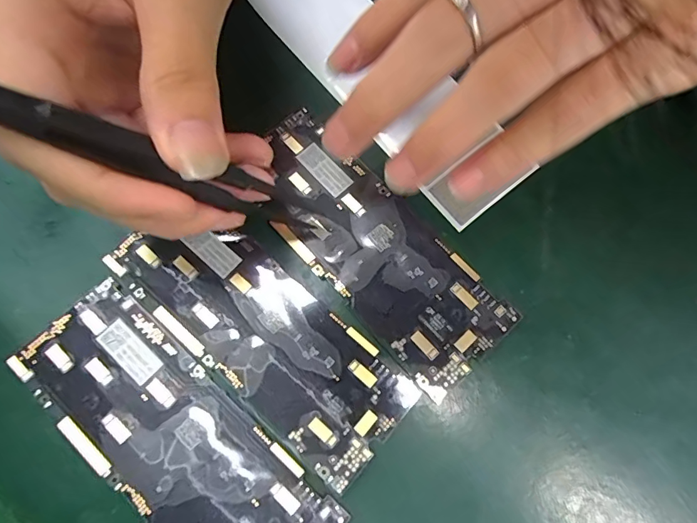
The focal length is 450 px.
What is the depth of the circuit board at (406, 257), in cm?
17.9
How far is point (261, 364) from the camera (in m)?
0.167
